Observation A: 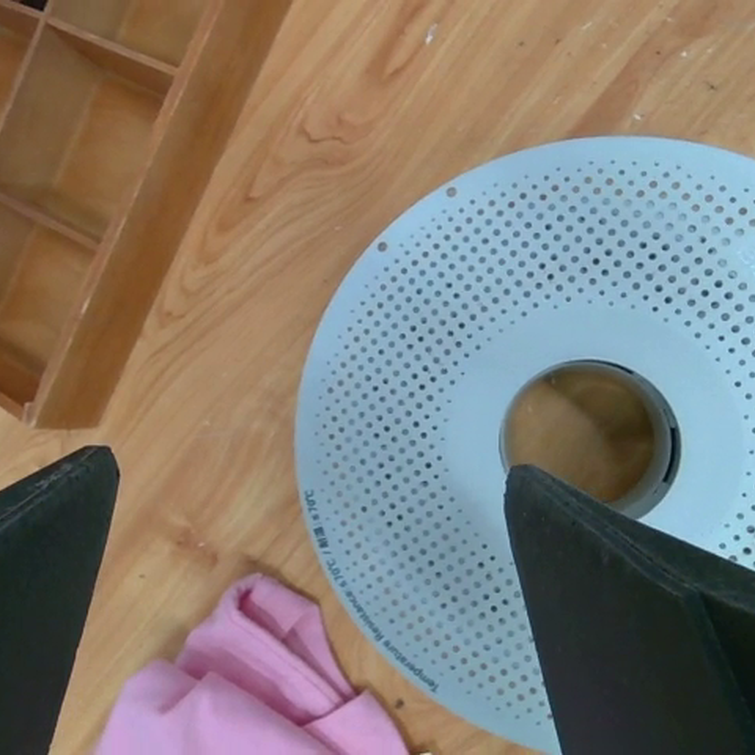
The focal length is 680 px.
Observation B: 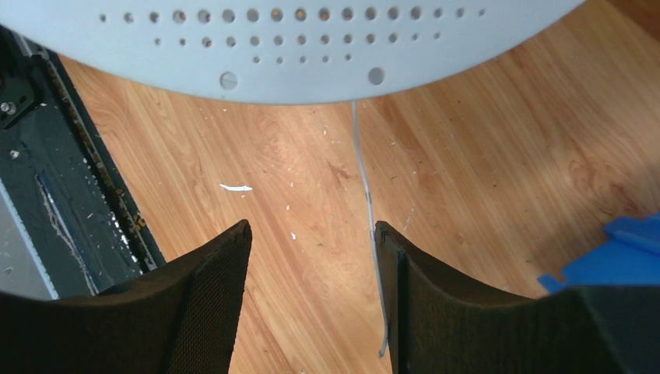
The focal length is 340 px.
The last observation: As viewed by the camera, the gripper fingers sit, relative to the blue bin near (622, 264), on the left.
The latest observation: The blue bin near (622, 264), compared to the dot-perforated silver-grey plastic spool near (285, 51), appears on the right side in the image.
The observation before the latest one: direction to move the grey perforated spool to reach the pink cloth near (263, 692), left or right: left
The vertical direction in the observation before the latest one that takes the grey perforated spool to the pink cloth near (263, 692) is down.
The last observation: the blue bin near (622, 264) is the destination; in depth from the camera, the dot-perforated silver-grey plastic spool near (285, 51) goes farther
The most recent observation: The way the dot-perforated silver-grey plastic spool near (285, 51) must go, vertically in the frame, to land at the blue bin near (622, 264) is down.
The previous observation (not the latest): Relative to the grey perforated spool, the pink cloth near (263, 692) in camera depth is farther.
